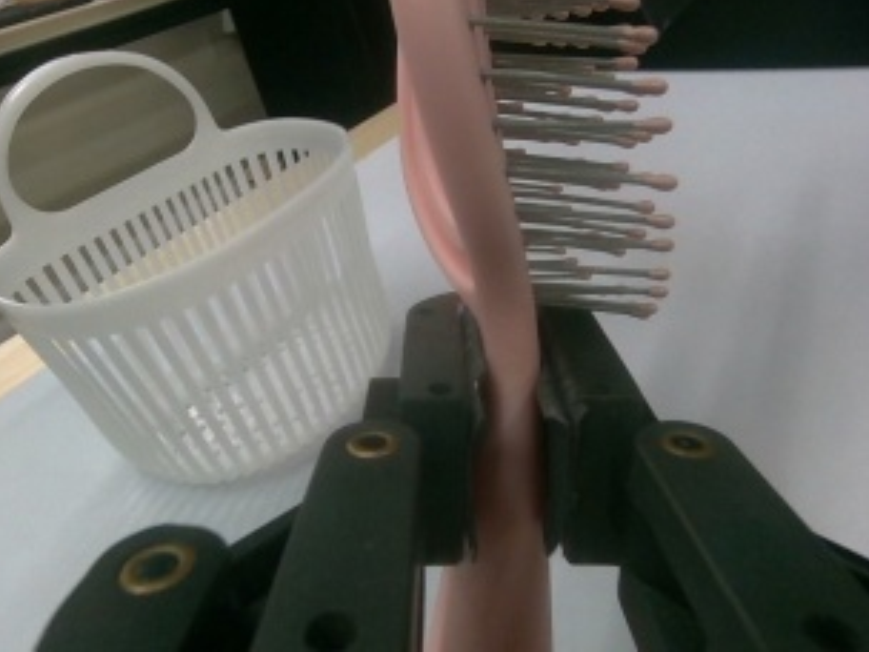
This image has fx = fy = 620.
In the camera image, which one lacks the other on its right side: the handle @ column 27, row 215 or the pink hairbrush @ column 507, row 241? the pink hairbrush
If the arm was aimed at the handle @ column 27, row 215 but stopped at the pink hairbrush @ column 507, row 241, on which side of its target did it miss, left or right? right
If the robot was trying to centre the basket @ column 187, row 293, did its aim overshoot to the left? no
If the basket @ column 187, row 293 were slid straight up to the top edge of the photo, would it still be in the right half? no
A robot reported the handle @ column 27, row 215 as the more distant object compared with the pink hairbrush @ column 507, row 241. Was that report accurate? yes
